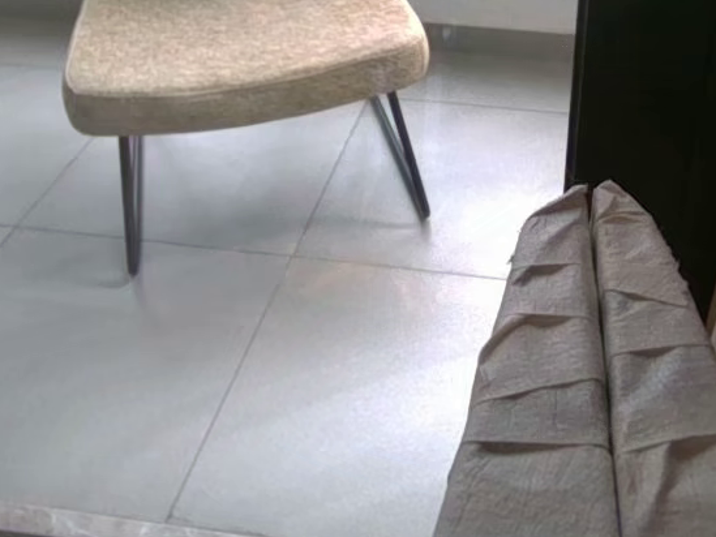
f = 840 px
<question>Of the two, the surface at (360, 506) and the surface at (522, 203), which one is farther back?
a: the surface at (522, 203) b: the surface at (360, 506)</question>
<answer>a</answer>
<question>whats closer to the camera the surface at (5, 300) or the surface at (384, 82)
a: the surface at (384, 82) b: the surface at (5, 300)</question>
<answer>a</answer>
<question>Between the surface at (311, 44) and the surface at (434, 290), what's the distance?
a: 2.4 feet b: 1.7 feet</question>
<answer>b</answer>
